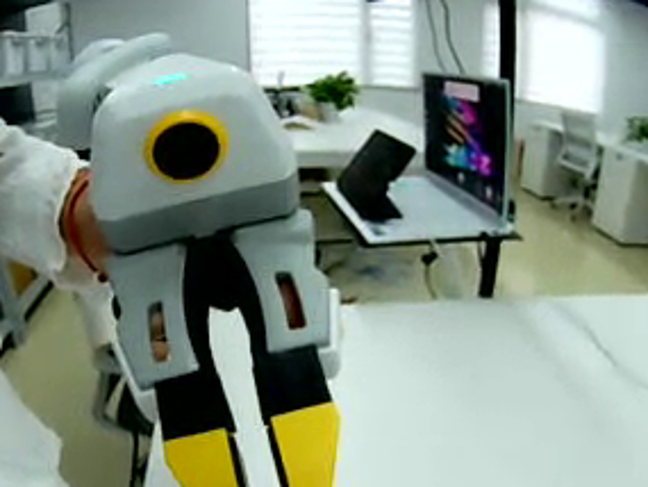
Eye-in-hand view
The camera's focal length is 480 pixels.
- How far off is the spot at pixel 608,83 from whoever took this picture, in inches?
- About 170.8 in.
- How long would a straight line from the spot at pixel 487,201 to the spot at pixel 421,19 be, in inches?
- About 160.9 in.
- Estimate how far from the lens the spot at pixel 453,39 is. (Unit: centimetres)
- About 422.7 cm.
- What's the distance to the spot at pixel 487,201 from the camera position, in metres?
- About 0.809 m.
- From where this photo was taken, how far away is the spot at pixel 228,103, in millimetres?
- About 152 mm.
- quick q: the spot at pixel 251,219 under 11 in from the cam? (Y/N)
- Y.
